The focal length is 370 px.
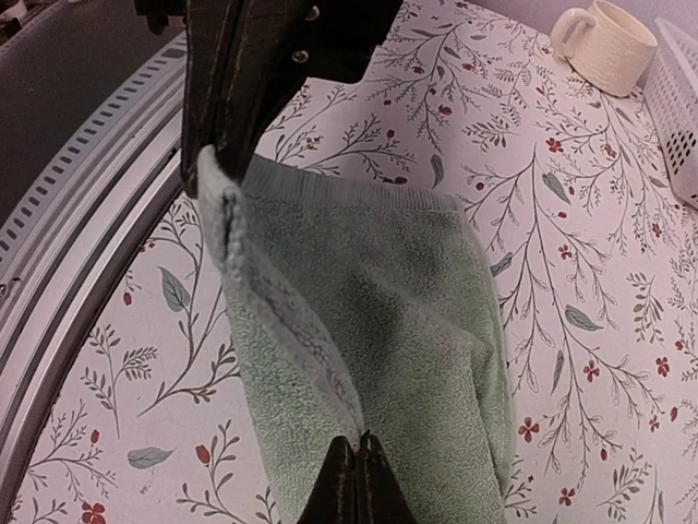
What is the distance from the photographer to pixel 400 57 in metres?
0.318

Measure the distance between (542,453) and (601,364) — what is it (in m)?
0.076

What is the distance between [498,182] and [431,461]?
19.8cm

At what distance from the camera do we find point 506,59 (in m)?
0.339

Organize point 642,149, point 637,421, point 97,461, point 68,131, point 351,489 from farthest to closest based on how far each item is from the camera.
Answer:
point 642,149 > point 68,131 > point 637,421 > point 97,461 > point 351,489

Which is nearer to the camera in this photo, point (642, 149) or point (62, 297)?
point (62, 297)

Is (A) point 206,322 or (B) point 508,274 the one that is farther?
(B) point 508,274

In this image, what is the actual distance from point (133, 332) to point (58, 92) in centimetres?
29.2

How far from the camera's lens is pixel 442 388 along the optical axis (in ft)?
0.583

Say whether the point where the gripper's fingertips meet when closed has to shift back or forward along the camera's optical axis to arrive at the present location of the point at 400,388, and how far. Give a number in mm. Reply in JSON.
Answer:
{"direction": "forward", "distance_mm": 86}

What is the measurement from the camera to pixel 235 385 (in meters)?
0.187

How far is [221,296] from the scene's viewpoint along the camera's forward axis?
0.680 feet

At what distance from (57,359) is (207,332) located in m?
0.109

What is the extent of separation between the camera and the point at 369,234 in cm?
21.2

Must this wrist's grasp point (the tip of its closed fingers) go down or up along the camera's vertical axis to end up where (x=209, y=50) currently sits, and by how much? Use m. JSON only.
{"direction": "up", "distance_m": 0.104}

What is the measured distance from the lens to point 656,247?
0.252 meters

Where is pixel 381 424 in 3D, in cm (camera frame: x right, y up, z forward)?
(1.5, -8.1, 17.1)

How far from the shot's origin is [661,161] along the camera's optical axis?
0.998 feet

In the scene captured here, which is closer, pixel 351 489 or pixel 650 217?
pixel 351 489

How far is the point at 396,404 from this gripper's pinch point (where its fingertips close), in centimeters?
8.7

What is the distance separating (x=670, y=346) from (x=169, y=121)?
441 mm

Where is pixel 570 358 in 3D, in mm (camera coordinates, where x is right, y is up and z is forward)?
(143, -64, 206)

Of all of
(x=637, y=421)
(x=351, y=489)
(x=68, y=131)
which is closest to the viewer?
(x=351, y=489)

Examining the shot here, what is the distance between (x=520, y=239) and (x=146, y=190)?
0.876 feet

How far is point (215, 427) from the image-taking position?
0.176 meters

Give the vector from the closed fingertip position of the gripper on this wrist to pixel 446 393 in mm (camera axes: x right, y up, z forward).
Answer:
(47, -16, 83)

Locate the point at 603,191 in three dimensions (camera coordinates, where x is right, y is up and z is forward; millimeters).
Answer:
(221, 59, 270)
